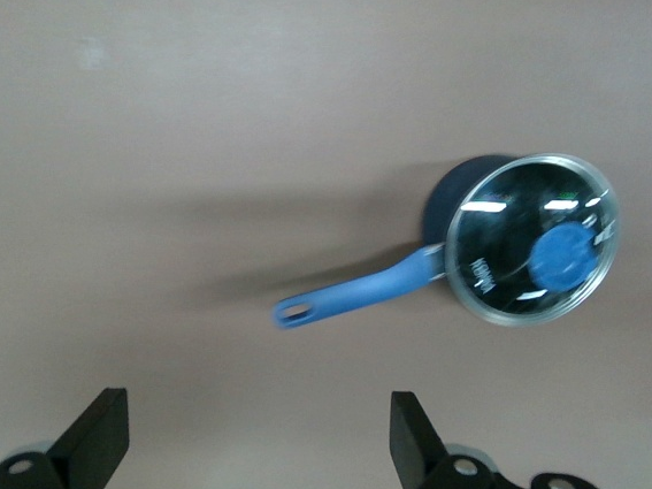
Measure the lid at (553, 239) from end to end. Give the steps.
Actual size ≈ 16.9 cm
Edges: (447, 239), (616, 239)
Size in the image = 616 − 447 = 169 px
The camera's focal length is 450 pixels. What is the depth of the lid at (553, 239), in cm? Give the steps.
Depth = focal length × actual size ÷ size in the image = 450 × 16.9 ÷ 169 = 45.0 cm
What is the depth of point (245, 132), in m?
0.466
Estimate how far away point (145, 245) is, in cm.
48.8
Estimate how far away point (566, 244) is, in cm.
40.2
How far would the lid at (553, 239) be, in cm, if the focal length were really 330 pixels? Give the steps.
Depth = focal length × actual size ÷ size in the image = 330 × 16.9 ÷ 169 = 33.0 cm
